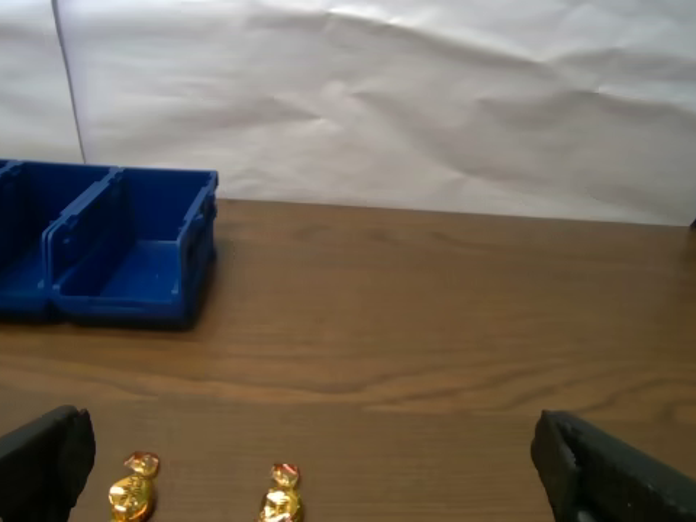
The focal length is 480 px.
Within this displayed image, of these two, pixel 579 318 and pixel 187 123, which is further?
pixel 187 123

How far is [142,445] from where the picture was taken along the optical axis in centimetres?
27.4

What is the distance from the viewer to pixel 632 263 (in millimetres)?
554

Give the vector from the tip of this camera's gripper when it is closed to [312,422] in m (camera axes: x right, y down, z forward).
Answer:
(-0.017, 0.073, 0.206)

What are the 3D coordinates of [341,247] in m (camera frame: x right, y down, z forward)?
(-0.008, -0.015, 0.518)

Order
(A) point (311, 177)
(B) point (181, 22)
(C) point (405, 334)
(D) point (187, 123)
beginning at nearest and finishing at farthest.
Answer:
(C) point (405, 334) < (B) point (181, 22) < (D) point (187, 123) < (A) point (311, 177)

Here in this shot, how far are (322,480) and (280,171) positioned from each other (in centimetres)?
40.1

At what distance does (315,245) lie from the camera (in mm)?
516

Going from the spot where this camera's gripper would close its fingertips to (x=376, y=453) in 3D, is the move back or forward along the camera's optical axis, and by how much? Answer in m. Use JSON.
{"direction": "forward", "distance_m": 0.190}

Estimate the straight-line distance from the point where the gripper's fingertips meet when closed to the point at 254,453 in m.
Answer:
0.205

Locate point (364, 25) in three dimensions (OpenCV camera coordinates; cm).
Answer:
(1.7, -25.3, 51.3)

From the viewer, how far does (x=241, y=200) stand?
60.1cm

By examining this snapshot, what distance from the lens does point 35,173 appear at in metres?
0.439

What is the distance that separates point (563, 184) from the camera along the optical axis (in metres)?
0.626

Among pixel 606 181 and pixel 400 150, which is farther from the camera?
pixel 606 181

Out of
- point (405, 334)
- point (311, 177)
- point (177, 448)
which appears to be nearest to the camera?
point (177, 448)

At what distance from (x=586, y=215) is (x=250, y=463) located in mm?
560

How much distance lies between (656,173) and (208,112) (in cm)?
56.2

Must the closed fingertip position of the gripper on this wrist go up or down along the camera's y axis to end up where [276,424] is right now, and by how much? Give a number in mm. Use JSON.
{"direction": "down", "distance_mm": 73}

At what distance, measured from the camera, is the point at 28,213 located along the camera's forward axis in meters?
0.444

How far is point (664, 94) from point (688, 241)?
18.5 centimetres

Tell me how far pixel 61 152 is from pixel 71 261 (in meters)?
0.278

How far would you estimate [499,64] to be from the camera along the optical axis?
1.790 ft

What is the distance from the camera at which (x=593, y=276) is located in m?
0.517

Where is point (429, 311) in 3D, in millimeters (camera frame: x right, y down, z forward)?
(72, 45, 429)

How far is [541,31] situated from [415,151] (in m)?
0.183

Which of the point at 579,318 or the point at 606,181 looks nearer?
the point at 579,318
